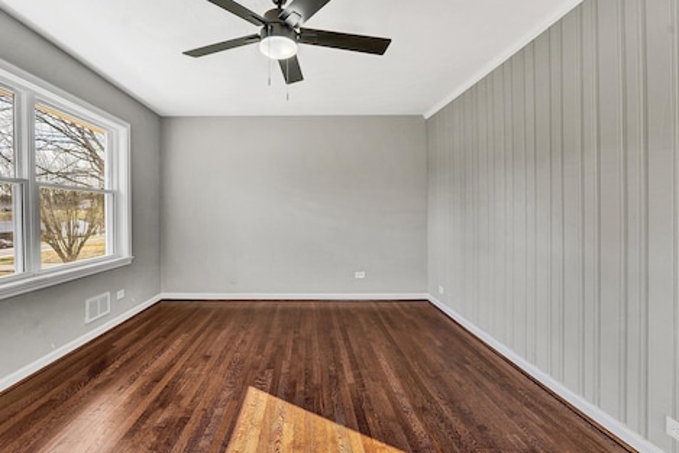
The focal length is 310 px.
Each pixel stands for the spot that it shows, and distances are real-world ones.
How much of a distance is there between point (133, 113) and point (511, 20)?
3.94 m

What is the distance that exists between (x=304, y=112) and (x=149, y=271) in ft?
10.00

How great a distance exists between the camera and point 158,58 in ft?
8.31

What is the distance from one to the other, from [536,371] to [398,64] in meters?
2.83

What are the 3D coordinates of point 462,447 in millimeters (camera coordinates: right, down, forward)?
(634, 1194, 1828)

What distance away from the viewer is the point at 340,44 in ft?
6.13

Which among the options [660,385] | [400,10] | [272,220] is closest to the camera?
[660,385]

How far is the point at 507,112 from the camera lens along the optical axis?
293 cm

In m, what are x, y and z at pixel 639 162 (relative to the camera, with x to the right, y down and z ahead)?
(1.56, -0.35, 1.86)

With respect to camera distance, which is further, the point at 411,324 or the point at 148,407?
the point at 411,324

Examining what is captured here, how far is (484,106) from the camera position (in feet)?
10.7

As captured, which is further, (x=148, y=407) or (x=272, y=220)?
(x=272, y=220)

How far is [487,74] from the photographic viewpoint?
3.19 metres

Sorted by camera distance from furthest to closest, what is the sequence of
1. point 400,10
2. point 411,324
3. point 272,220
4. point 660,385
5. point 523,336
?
1. point 272,220
2. point 411,324
3. point 523,336
4. point 400,10
5. point 660,385

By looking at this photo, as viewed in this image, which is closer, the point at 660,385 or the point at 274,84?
the point at 660,385

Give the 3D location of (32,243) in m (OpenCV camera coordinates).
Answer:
(-2.51, 0.14, 2.19)

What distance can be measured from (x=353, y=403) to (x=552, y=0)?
3.00 meters

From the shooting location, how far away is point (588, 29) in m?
2.11

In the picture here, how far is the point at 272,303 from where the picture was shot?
168 inches

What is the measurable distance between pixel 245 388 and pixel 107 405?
0.89 metres

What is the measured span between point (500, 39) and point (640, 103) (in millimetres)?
1248

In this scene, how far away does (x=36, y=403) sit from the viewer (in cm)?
184

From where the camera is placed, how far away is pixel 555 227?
2450 mm
